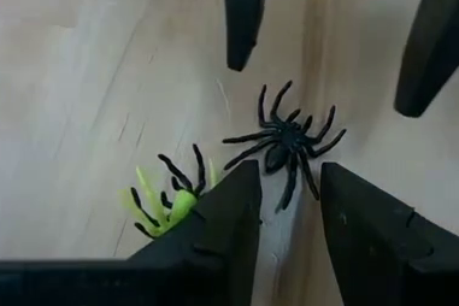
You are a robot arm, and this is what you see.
Q1. If the hand keeps moving straight where it points, how far until the fingertips are level with the small black spider decoration @ (286, 141)? Answer in centimeters. Return JSON.
A1. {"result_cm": 0.8}

Q2. Measure the sideways offset of the small black spider decoration @ (286, 141) from the jaws. Answer in centimeters. Return JSON. Positive means right.
A2. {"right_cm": -0.1}

Q3. Quick one: in the hand's frame, is the small black spider decoration @ (286, 141) up or down from the tool line, and how far? Answer in centimeters. Return JSON. Positive means down.
A3. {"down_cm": -0.8}

